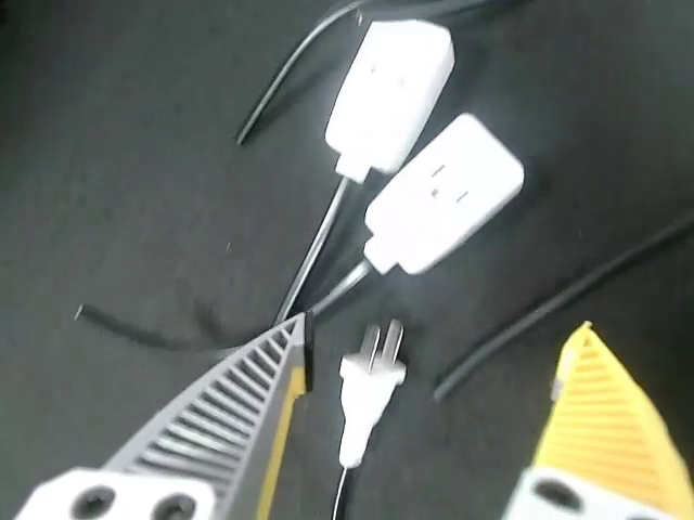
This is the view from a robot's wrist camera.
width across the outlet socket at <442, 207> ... 32 millimeters
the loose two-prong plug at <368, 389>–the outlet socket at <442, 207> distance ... 68 millimeters
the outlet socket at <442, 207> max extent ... 58 millimeters
